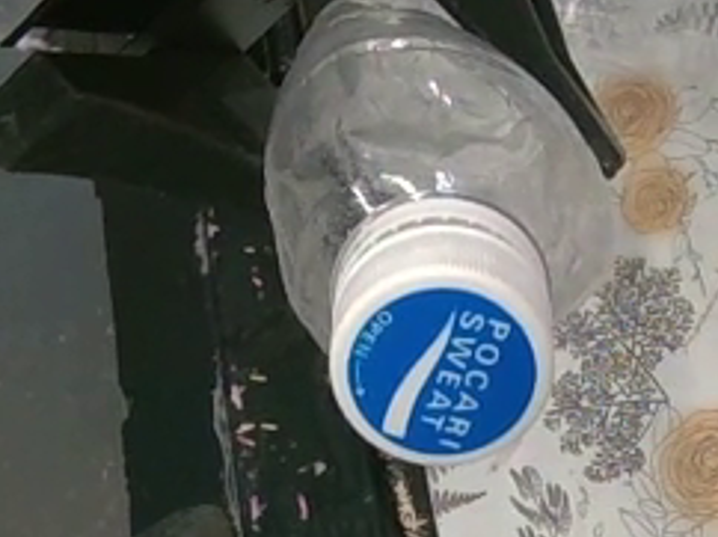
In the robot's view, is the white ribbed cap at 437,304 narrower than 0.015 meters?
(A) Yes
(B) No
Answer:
B
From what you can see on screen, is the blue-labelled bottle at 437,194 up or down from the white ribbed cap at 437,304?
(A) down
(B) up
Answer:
B
